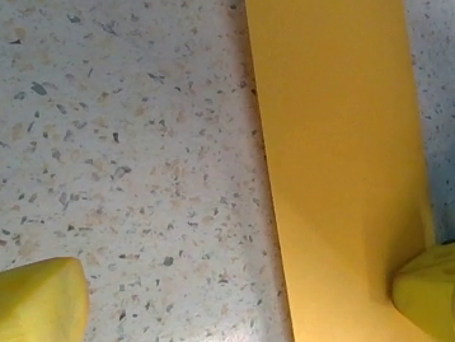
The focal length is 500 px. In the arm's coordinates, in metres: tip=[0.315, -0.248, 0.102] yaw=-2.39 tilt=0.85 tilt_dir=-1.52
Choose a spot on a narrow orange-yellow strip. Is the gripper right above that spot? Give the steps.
Narrow orange-yellow strip: at (338, 158)
Where the gripper would land: (110, 238)
Error right in the image ≈ 0.099 m
Error up in the image ≈ 0.029 m
Image right, in the arm's axes = (cos(yaw), sin(yaw)) = (cos(-2.39), sin(-2.39)) = (-0.731, -0.683)
Image up, in the arm's axes = (-sin(yaw), cos(yaw)) = (0.683, -0.731)
Move = error right × image right + error up × image up = 0.099 × (-0.731, -0.683) + 0.029 × (0.683, -0.731) = (-0.053, -0.089) m
Goal = tip + move = (0.315, -0.248) + (-0.053, -0.089) = (0.262, -0.337) m
Length of the move = √((-0.053)² + (-0.089)²) = 0.104 m
Lined up (within 0.02 m)? 0.104 ≥ 0.02, so no
